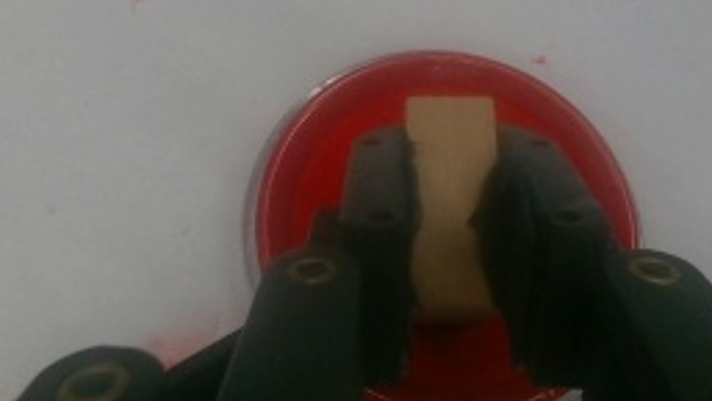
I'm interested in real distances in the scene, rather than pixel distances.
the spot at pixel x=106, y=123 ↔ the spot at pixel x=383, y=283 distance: 8.9 centimetres
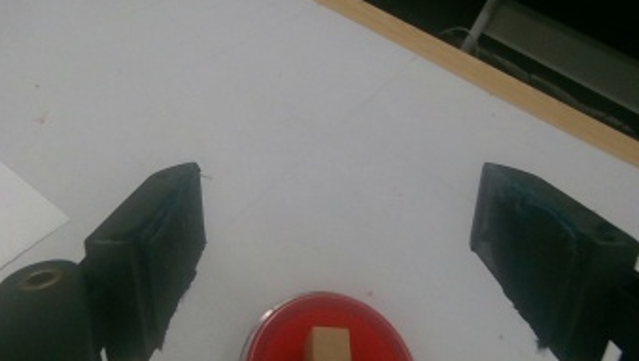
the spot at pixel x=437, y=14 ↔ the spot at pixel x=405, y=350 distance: 168.5 centimetres
